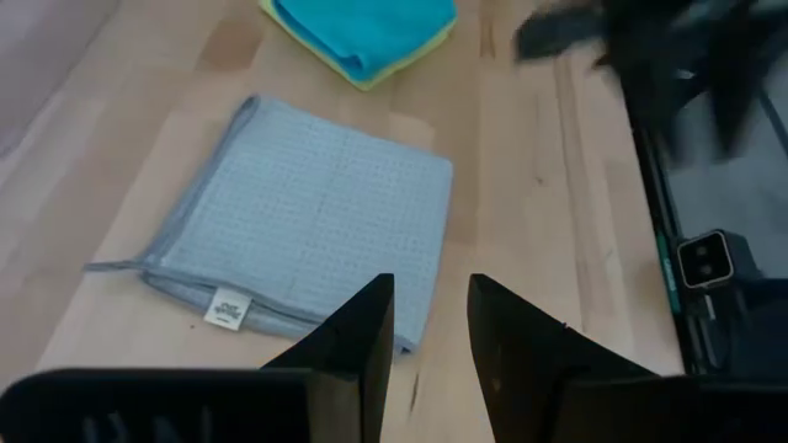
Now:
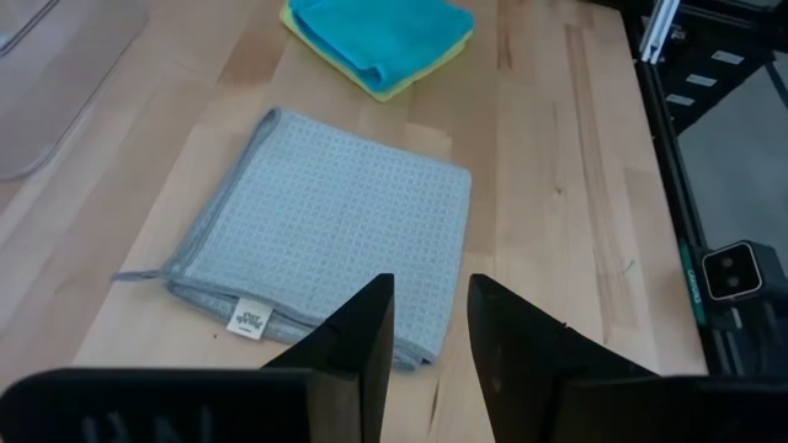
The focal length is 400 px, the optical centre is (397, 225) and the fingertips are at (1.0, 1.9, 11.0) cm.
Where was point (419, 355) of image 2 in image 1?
[399, 344]
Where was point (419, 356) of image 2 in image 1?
[399, 345]
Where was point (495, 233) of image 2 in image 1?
[476, 223]
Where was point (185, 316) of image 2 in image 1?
[160, 307]
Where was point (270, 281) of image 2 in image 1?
[248, 271]
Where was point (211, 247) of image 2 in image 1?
[187, 237]
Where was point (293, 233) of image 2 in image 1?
[273, 222]
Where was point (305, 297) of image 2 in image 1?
[285, 286]
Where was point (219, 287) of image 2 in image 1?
[196, 277]
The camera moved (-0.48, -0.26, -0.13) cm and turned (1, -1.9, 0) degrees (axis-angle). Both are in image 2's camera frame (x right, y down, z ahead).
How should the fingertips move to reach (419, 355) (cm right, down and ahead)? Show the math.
Match in image 1: (399, 344)
Lens distortion: small
Corrected for the turn = (399, 344) rotated by (-1, 1.9, 0) degrees = (412, 352)
Parallax in x = 412 − 419 = -7 px, too small to triangulate
Depth ≈ 28.1 cm
Right of the camera = (x − centre x) × depth ÷ focal length = (419 − 397) × 28.1 ÷ 400 = 1.5 cm
Down from the camera = (y − centre y) × depth ÷ focal length = (355 − 225) × 28.1 ÷ 400 = 9.1 cm
Offset = (right, down, depth) − fingertips = (1.5, 9.1, 28.1) − (1.0, 1.9, 11.0) = (0.5, 7.2, 17.1) cm
Between the fingers? no
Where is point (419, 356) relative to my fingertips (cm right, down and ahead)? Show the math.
Match in image 1: (399, 345)
Lens distortion: small
Corrected for the turn = (399, 345) rotated by (-1, 1.9, 0) degrees = (412, 353)
Parallax in x = 412 − 419 = -7 px, too small to triangulate
Depth ≈ 28.1 cm
Right of the camera = (x − centre x) × depth ÷ focal length = (419 − 397) × 28.1 ÷ 400 = 1.5 cm
Down from the camera = (y − centre y) × depth ÷ focal length = (356 − 225) × 28.1 ÷ 400 = 9.2 cm
Offset = (right, down, depth) − fingertips = (1.5, 9.2, 28.1) − (1.0, 1.9, 11.0) = (0.5, 7.3, 17.1) cm
Between the fingers? no
